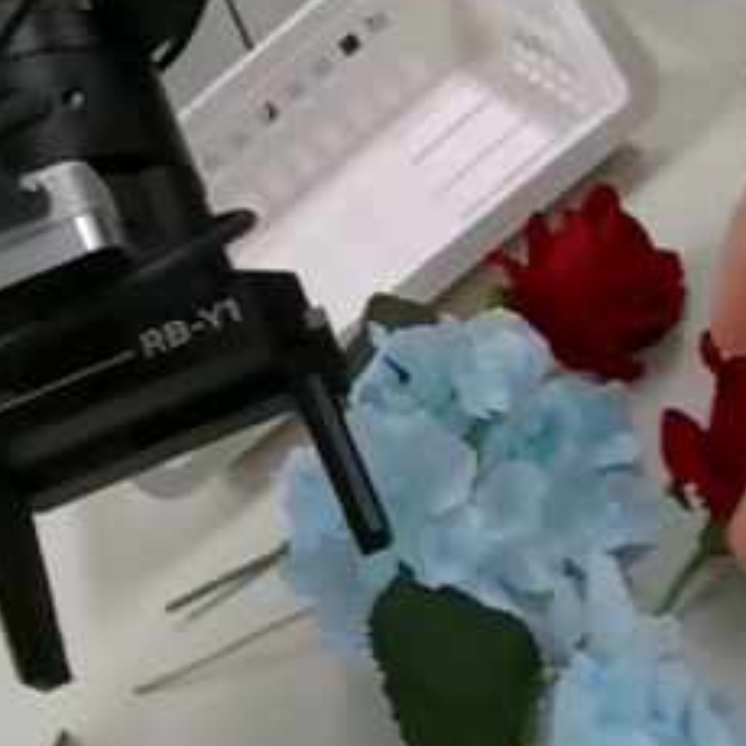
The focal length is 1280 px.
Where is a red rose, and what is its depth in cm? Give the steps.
Position in the image: (595, 290)
Edge pixels: (534, 218), (651, 344)
Size in pixels = sqrt((651 - 534)**2 + (344 - 218)**2) = 172 px
True size ~ 8.3 cm
Distance from the camera = focal length * true size / size in pixels = 1280 * 8.3 / 172 = 61.8 cm
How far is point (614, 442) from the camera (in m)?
0.536
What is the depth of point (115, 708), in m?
0.649
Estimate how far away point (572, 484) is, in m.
0.512
